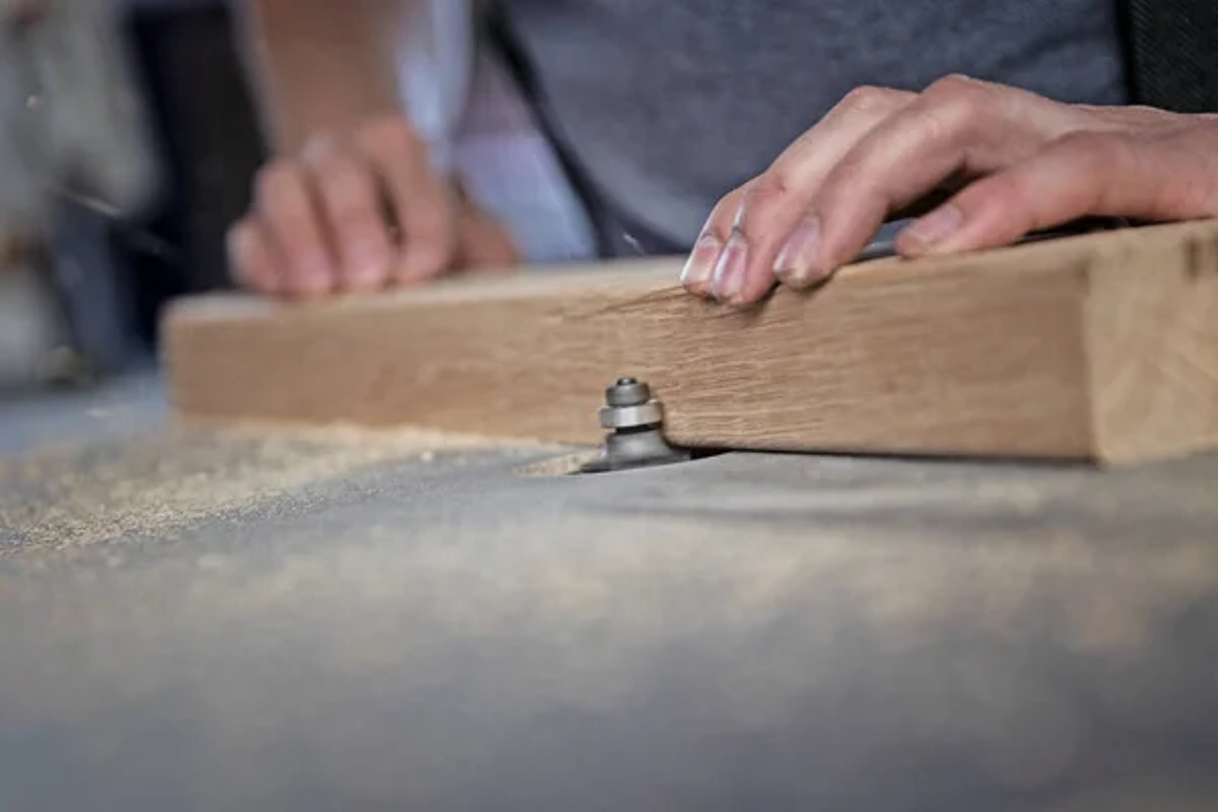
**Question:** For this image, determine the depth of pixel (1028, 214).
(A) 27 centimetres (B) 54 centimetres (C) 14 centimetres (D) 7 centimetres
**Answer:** (B)

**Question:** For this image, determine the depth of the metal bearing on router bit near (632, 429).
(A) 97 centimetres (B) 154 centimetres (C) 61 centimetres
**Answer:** (C)

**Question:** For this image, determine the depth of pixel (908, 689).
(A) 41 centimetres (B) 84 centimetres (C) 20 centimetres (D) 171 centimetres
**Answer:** (A)

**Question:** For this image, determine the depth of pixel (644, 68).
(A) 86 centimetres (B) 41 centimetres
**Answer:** (A)

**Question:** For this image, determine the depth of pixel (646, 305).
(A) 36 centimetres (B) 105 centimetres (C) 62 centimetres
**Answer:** (C)

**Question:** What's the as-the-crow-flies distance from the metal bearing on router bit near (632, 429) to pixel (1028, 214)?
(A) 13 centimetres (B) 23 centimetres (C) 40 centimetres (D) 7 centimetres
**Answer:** (A)

